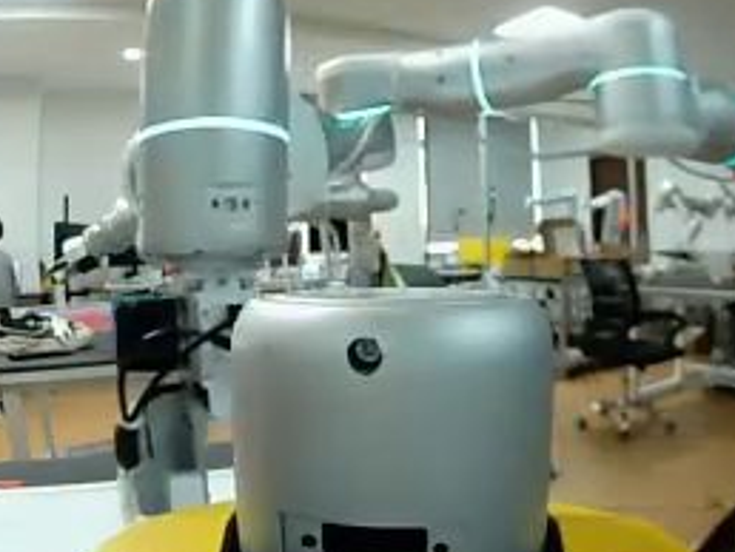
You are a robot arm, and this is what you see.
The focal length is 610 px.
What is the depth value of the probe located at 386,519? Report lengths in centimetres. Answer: Depth: 7.3 centimetres.
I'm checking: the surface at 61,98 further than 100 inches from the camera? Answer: Yep.
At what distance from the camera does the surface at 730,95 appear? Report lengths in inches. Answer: Around 28.1 inches.
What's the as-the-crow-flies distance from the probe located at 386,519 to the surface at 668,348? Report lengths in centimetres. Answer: approx 348.9 centimetres
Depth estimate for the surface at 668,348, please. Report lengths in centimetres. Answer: Depth: 310.0 centimetres.
